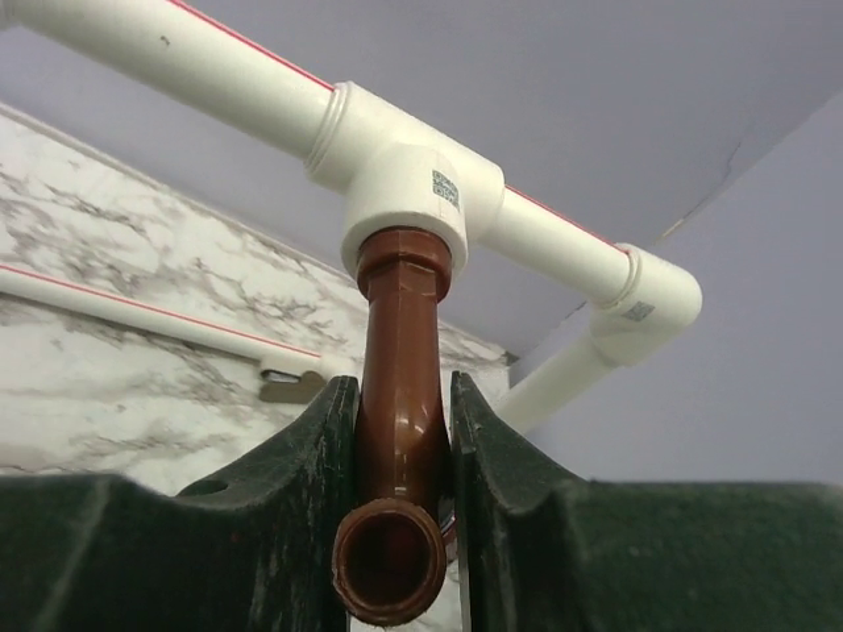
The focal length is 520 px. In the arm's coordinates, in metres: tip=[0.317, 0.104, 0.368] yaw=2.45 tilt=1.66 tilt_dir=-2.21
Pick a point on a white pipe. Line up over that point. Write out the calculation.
White pipe: pixel (282, 358)
Where the gripper would land: (405, 387)
Offset right in the image ≈ 0.022 m, ignoring height (the point only appears left of the landing spot because of the viewpoint)
Offset up in the image ≈ 0.268 m
Image right, in the arm's axes = (cos(yaw), sin(yaw)) = (cos(2.45), sin(2.45)) = (-0.770, 0.638)
Image up, in the arm's axes = (-sin(yaw), cos(yaw)) = (-0.638, -0.770)
Move = offset right × image right + offset up × image up = 0.022 × (-0.770, 0.638) + 0.268 × (-0.638, -0.770) = (-0.188, -0.192) m
Target = tip + move = (0.317, 0.104) + (-0.188, -0.192) = (0.129, -0.088) m
Length of the move = √((-0.188)² + (-0.192)²) = 0.269 m
Lined up before moving (within 0.02 m)? 0.269 ≥ 0.02, so no
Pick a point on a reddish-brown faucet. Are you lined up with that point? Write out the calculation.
Reddish-brown faucet: pixel (390, 562)
Where the gripper would land: (405, 387)
Offset right in the image ≈ -0.009 m
Offset up in the image ≈ -0.055 m
Image right, in the arm's axes = (cos(yaw), sin(yaw)) = (cos(2.45), sin(2.45)) = (-0.770, 0.638)
Image up, in the arm's axes = (-sin(yaw), cos(yaw)) = (-0.638, -0.770)
Move = offset right × image right + offset up × image up = -0.009 × (-0.770, 0.638) + (-0.055) × (-0.638, -0.770) = (0.042, 0.037) m
Target = tip + move = (0.317, 0.104) + (0.042, 0.037) = (0.359, 0.141) m
Length of the move = √(0.042² + 0.037²) = 0.056 m
Lined up (within 0.02 m)? 0.056 ≥ 0.02, so no
